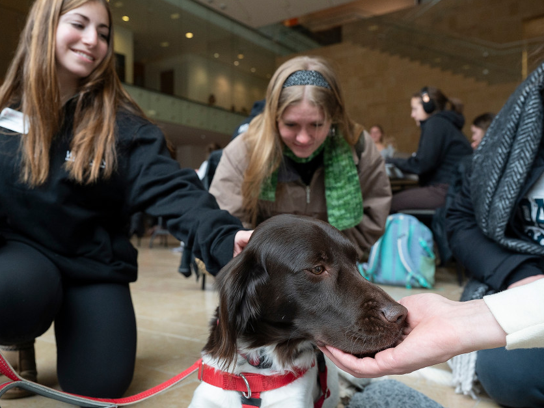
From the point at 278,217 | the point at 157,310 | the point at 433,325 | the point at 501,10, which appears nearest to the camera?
the point at 433,325

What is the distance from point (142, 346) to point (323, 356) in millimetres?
1393

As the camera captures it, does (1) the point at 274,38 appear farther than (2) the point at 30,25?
Yes

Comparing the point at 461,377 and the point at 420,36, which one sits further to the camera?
the point at 420,36

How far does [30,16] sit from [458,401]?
233cm

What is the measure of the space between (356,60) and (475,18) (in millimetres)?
3606

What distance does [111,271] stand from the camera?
192 centimetres

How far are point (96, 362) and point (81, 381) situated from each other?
85 millimetres

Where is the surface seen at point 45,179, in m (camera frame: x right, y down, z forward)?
(-0.88, -0.10, 1.78)

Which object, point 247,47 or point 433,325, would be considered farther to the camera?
point 247,47

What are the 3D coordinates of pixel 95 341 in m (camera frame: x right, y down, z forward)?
(-0.70, 0.54, 1.80)

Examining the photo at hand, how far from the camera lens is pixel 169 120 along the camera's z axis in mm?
13111

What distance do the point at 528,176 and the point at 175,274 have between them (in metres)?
4.25

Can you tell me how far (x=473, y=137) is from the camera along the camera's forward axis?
591 cm

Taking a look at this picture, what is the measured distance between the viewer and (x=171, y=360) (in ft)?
7.45

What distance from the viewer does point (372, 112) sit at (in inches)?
561

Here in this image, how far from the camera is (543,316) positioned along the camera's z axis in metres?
0.92

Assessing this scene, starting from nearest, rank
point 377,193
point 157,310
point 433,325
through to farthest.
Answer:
1. point 433,325
2. point 377,193
3. point 157,310

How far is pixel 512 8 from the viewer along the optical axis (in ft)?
40.9

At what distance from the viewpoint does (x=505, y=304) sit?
97 cm

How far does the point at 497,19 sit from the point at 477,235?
1325cm

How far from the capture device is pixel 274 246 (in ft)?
4.07

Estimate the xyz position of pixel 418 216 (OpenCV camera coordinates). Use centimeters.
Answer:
(146, 12, 451)
